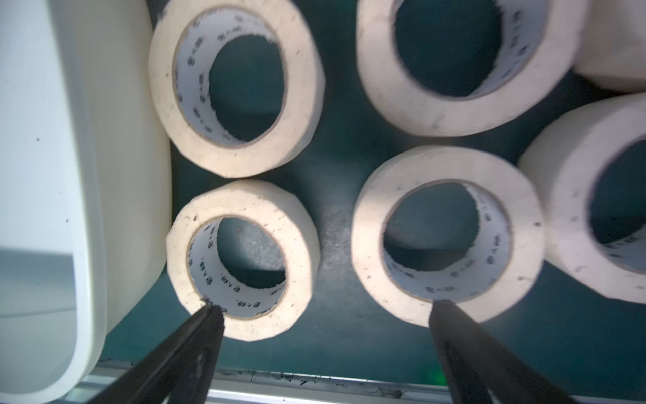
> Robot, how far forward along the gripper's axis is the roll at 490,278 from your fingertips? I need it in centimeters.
5.1 cm.
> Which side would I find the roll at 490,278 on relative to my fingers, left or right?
Right.
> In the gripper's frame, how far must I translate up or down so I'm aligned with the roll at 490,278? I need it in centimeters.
Down by 2.6 cm.
